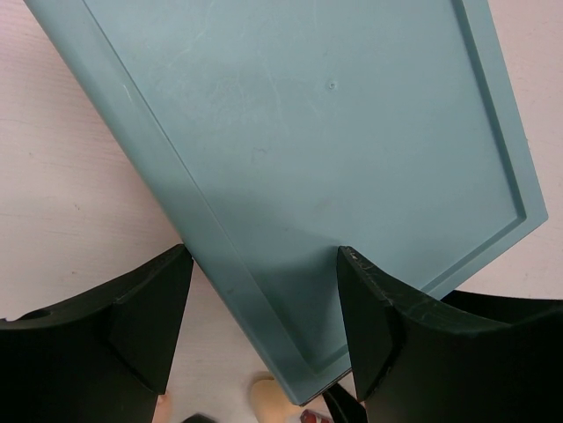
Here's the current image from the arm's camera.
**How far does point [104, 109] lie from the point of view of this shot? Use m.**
~0.111 m

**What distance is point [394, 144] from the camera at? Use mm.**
~148 mm

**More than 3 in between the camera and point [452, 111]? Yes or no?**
yes

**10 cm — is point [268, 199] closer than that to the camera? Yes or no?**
no

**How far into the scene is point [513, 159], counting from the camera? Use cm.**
~16.4 cm

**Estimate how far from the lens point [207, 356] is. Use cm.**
~29.6 cm

